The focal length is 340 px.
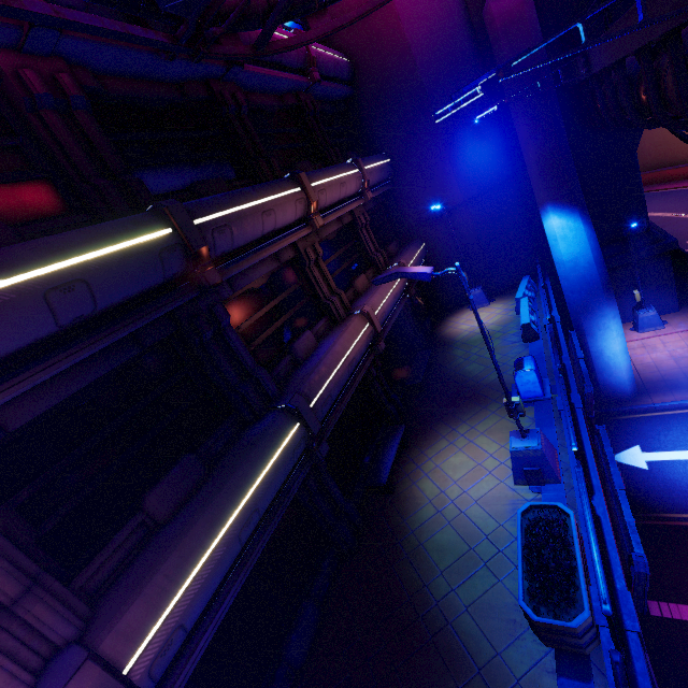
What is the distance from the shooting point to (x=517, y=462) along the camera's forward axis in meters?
8.49

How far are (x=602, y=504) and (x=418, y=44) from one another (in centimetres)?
1887

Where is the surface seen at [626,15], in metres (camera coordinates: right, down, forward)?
(5.42, -6.31, 6.61)

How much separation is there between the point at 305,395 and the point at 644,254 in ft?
60.9

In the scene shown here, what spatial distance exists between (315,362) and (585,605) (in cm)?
704

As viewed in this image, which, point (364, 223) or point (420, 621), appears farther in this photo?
point (364, 223)

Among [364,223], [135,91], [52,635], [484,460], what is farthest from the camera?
[364,223]

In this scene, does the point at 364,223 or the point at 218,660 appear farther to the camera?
the point at 364,223

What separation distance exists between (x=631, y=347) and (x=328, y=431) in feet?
55.1

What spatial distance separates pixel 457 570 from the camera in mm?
7637

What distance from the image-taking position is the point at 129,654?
4.36 m

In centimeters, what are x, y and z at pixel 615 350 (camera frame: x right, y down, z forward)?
(1081, 28, 1370)

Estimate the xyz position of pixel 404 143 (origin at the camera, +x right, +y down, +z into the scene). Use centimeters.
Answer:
(307, -1014, 1739)

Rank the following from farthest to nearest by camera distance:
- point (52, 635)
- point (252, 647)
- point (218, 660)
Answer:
point (252, 647) → point (218, 660) → point (52, 635)

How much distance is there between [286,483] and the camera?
25.2 feet

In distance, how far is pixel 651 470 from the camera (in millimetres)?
11883

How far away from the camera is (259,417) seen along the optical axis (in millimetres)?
7832

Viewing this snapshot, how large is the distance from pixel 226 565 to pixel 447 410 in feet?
29.7

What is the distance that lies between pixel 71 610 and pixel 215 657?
3.15 metres

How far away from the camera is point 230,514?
5.93m

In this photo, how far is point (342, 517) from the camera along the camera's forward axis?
9484mm

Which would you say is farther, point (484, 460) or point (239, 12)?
point (484, 460)

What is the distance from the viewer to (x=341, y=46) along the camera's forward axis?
643 inches
